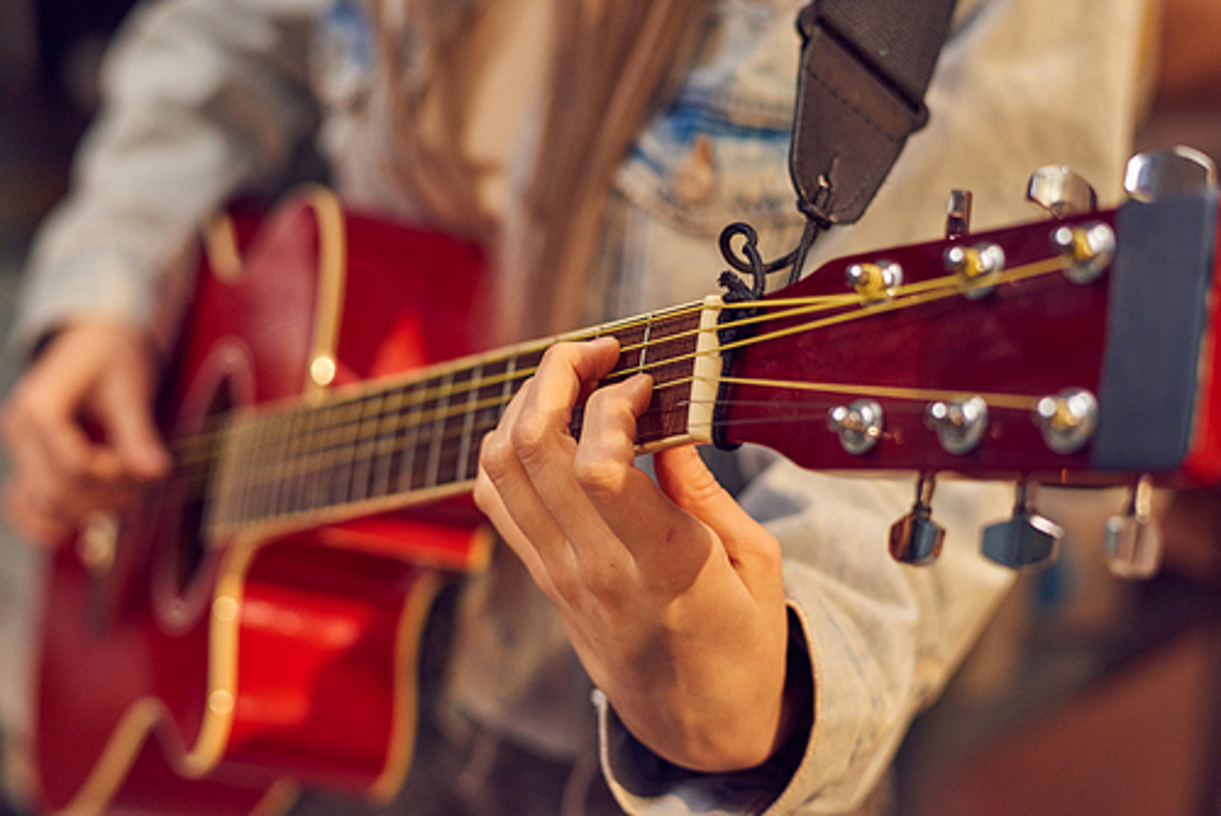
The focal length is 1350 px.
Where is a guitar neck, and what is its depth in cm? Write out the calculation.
Pixel: (433, 426)
Edges: (208, 489), (711, 353)
Size in pixels = √((711 − 208)² + (489 − 353)²) = 521 px
Physical size ≈ 27.5 cm
Depth = focal length × physical size / size in pixels = 1350 × 27.5 / 521 = 71.3 cm
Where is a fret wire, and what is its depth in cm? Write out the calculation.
Pixel: (467, 423)
Edges: (457, 480), (477, 365)
Size in pixels = √((477 − 457)² + (480 − 365)²) = 117 px
Physical size ≈ 5.4 cm
Depth = focal length × physical size / size in pixels = 1350 × 5.4 / 117 = 62.3 cm
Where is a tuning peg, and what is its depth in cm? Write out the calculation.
Pixel: (1134, 536)
Edges: (1129, 577), (1141, 477)
Size in pixels = √((1141 − 1129)² + (577 − 477)²) = 101 px
Physical size ≈ 3.3 cm
Depth = focal length × physical size / size in pixels = 1350 × 3.3 / 101 = 44.1 cm
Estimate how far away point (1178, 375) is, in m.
0.398
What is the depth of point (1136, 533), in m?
0.433
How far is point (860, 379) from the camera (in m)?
0.479
